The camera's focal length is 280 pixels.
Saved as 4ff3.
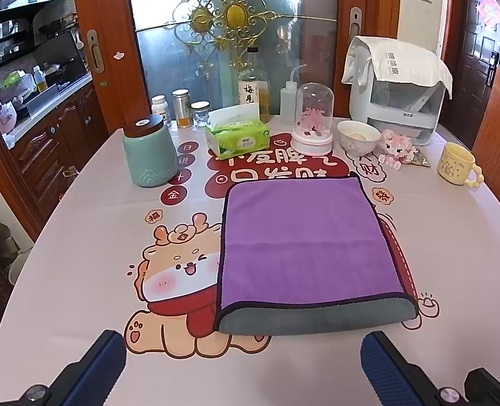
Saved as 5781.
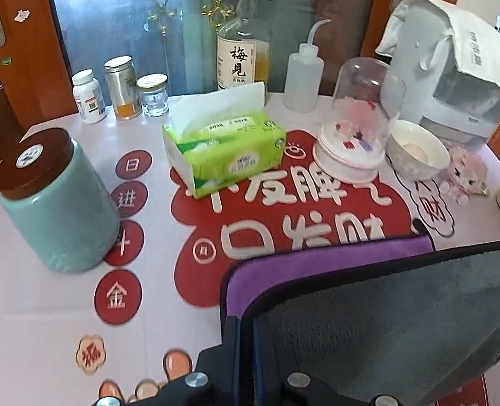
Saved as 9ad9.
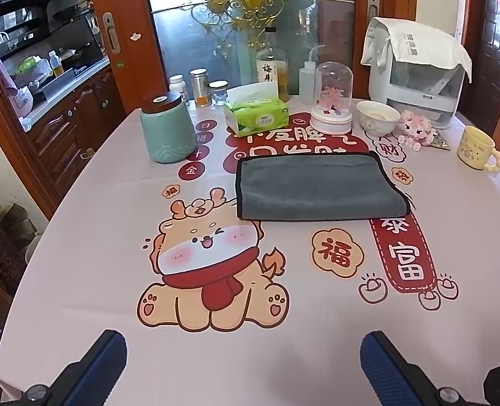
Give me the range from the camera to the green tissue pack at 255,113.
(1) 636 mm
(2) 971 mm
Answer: (1)
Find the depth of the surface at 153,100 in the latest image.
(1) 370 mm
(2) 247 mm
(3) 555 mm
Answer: (3)
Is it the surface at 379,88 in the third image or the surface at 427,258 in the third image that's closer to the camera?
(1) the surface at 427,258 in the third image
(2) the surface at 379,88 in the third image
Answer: (1)
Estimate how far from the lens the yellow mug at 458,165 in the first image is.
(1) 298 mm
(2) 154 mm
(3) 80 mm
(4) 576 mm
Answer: (4)
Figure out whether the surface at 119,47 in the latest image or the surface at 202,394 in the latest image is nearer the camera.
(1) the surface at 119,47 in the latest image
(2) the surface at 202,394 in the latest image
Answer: (2)
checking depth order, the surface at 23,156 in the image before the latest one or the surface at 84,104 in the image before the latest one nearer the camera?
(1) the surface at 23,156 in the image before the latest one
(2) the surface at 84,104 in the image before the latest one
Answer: (1)
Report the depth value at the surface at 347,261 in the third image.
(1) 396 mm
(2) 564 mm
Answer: (1)
